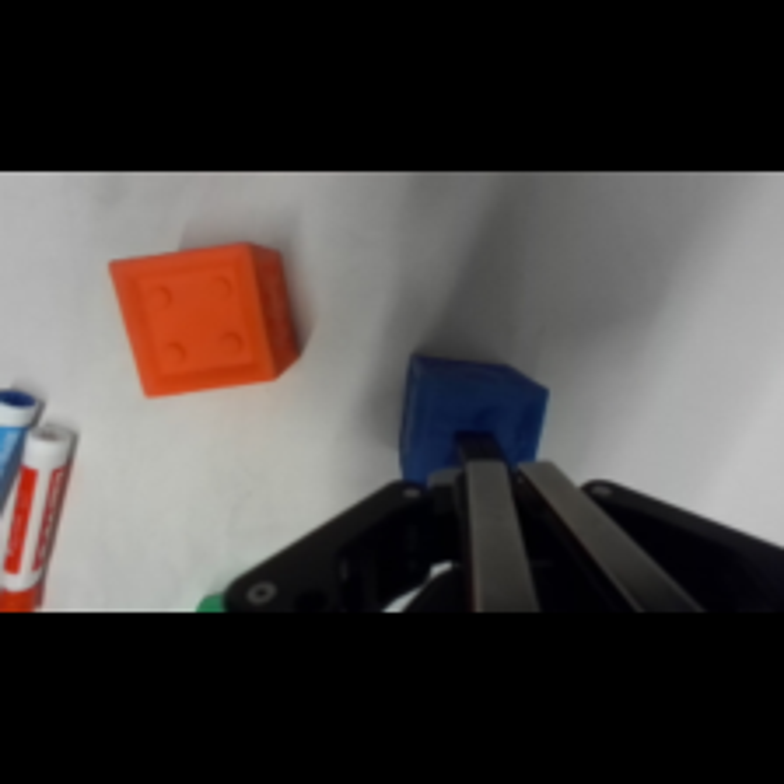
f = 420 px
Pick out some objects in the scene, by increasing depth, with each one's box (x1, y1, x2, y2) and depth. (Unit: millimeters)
orange cube: [112, 245, 298, 399], 167 mm
blue cube: [402, 357, 550, 483], 174 mm
blue and white marker: [0, 392, 38, 514], 208 mm
red and white marker: [0, 427, 74, 612], 212 mm

